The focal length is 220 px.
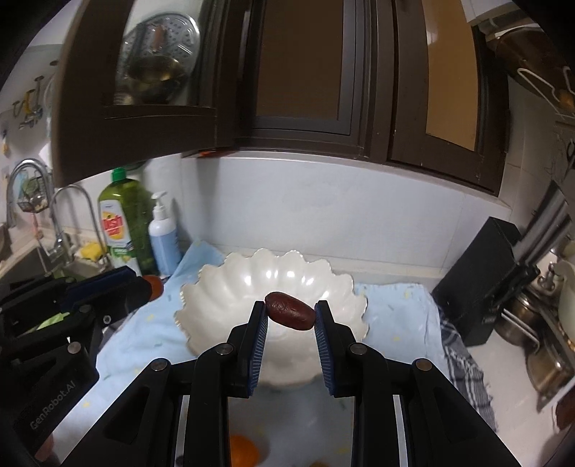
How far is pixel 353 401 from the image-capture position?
232 mm

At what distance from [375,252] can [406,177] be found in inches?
6.58

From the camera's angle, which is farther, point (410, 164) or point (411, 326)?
point (410, 164)

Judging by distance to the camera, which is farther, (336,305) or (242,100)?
(242,100)

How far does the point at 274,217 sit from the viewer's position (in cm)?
42.5

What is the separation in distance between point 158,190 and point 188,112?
0.222 metres

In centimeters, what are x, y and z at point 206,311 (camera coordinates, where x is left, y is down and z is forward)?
(13.9, 10.6, 33.6)

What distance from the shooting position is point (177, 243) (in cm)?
43.0

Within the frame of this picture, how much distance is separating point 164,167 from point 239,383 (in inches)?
18.20

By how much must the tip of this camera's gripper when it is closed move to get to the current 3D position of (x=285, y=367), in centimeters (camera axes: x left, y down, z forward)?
(0.8, 12.9, 14.4)

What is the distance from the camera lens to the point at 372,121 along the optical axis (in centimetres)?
37.7

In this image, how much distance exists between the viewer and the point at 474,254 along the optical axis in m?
0.298

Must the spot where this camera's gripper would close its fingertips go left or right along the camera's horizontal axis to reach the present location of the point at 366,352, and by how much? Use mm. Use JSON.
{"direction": "right", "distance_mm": 28}

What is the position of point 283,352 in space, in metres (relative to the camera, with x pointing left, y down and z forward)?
(0.010, 0.154, 0.300)

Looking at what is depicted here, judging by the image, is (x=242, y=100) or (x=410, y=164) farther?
(x=242, y=100)

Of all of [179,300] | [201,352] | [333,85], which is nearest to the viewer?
[201,352]

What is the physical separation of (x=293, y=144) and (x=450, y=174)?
1.232ft

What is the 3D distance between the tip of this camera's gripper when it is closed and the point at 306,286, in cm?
28.6

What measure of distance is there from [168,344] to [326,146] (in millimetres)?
503

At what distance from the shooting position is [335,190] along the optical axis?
1.272 feet

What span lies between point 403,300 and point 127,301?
1.451 ft

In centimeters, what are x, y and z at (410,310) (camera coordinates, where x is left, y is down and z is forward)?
(-23.4, 12.4, 37.4)

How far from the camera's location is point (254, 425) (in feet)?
0.652

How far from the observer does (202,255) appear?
0.448 metres

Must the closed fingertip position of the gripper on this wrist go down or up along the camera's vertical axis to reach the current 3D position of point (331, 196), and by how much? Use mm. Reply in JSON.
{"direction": "up", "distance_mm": 129}

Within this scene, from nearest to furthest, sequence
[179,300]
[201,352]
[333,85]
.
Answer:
[201,352], [179,300], [333,85]

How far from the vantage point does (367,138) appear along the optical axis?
0.420 m
